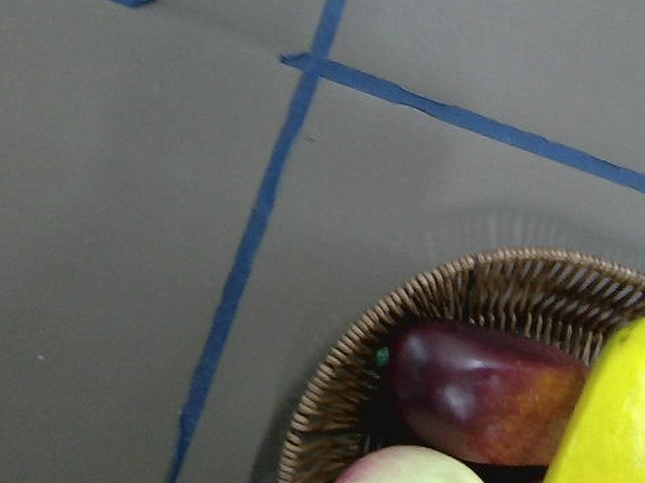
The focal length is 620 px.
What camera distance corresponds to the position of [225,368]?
12.55 inches

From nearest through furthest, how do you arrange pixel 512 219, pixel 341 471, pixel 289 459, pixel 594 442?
pixel 594 442
pixel 289 459
pixel 341 471
pixel 512 219

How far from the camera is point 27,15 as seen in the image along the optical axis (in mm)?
306

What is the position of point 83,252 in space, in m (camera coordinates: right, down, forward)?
(-0.117, 0.005, 0.312)

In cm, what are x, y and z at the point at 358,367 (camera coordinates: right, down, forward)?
(1.7, 6.0, 29.4)

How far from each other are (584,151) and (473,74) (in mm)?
75

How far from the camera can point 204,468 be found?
319 mm

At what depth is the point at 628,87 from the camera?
0.33m

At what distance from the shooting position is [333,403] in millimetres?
291

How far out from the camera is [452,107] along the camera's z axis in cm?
32.4

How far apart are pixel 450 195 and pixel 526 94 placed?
70mm

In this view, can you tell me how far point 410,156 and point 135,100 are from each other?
0.466ft

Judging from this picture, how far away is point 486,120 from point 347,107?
0.07 m

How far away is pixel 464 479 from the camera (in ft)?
0.85

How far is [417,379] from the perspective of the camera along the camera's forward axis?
273mm

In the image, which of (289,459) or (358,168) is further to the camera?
(358,168)

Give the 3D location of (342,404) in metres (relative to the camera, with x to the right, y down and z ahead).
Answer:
(0.010, 0.078, 0.298)

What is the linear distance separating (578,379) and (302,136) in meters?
0.18

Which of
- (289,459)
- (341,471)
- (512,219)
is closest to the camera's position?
(289,459)

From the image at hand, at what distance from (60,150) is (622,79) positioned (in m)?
0.30

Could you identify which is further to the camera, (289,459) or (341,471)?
(341,471)

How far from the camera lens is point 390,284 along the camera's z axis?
0.32 metres
